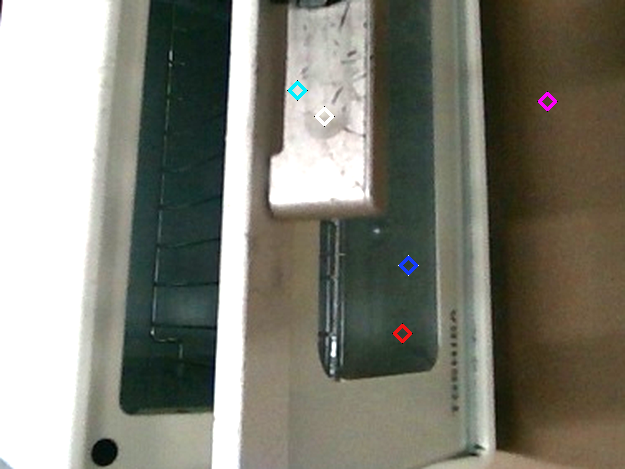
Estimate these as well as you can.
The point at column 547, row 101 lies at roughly 304 mm from the camera.
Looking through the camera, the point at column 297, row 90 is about 152 mm away.
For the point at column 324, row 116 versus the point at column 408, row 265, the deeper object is the point at column 408, row 265.
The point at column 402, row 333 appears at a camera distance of 259 mm.
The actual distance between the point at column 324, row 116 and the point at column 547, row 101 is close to 193 mm.
